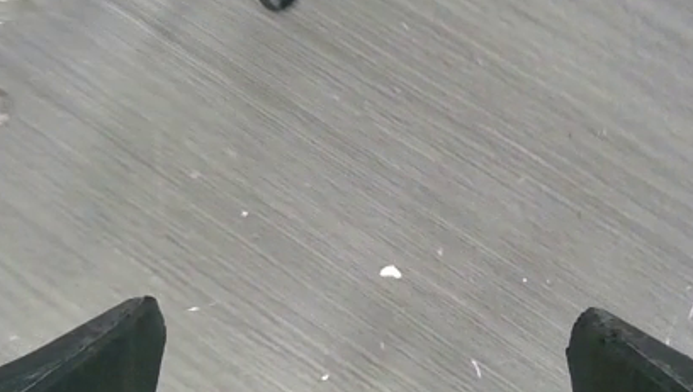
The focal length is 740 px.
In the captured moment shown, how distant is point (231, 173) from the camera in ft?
1.297

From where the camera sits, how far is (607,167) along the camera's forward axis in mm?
373

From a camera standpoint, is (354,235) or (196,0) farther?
(196,0)

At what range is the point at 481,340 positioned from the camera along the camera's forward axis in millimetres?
366

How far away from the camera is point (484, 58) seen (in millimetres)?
389

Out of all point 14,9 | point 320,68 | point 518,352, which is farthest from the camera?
point 14,9

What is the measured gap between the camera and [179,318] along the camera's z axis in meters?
0.386

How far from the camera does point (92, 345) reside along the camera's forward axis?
0.387 ft

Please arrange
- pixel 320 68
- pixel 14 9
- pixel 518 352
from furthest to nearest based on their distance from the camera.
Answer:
pixel 14 9, pixel 320 68, pixel 518 352

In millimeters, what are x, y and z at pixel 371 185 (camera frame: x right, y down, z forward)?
(13, -5, 386)

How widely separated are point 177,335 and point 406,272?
0.124 metres

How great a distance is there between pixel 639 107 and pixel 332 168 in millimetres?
163

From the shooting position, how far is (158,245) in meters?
0.394

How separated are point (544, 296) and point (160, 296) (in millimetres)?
199

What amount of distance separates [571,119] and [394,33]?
104 millimetres

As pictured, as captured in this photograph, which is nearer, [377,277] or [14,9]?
[377,277]

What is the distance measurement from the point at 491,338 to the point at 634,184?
10.8cm

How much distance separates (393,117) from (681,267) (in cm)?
16.6

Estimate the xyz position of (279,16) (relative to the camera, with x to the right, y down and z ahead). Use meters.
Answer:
(-0.036, -0.097, 0.406)

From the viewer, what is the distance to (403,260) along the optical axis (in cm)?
37.7

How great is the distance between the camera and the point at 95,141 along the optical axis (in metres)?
0.407

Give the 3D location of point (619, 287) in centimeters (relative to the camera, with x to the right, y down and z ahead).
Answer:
(13.8, 4.6, 36.3)

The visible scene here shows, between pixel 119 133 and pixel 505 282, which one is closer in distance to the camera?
pixel 505 282
